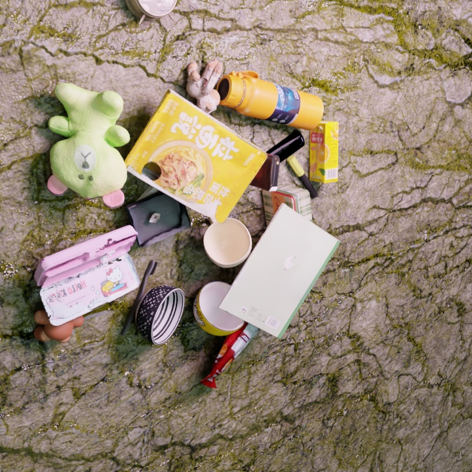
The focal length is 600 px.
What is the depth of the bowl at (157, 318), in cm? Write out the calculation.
Opposite edges: (160, 285), (160, 345)
Actual size: about 12.0 cm
Size in the image = 345 - 285 = 60 px
Depth = focal length * actual size / size in the image = 600 * 12.0 / 60 = 120.0 cm
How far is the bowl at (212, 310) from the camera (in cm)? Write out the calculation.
Opposite edges: (207, 283), (228, 335)
Actual size: about 11.9 cm
Size in the image = sqrt((228 - 207)^2 + (335 - 283)^2) = 56 px
Depth = focal length * actual size / size in the image = 600 * 11.9 / 56 = 127.5 cm
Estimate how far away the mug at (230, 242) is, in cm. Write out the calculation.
Opposite edges: (228, 217), (228, 268)
Actual size: about 10.5 cm
Size in the image = 268 - 217 = 51 px
Depth = focal length * actual size / size in the image = 600 * 10.5 / 51 = 123.5 cm
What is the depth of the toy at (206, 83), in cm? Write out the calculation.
Opposite edges: (210, 61), (210, 113)
Actual size: about 10.1 cm
Size in the image = 113 - 61 = 52 px
Depth = focal length * actual size / size in the image = 600 * 10.1 / 52 = 116.5 cm
